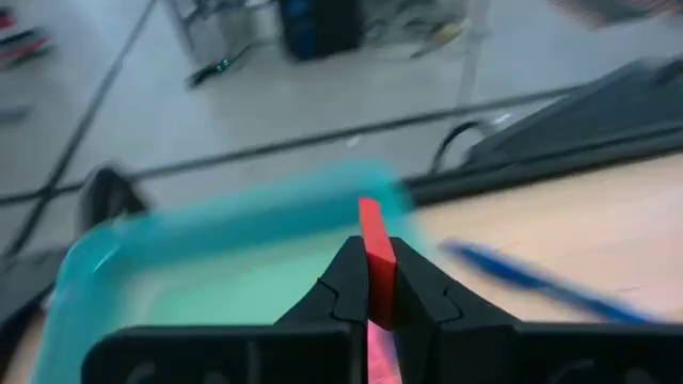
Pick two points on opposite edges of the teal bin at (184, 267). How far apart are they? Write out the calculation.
Physical size ≈ 19.3 cm
Edges: (49, 316), (408, 205)
Size in the image = √((408 − 49)² + (316 − 205)²) = 376 px
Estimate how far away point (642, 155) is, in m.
0.28
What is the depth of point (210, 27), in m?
2.40
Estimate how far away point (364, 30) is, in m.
2.28
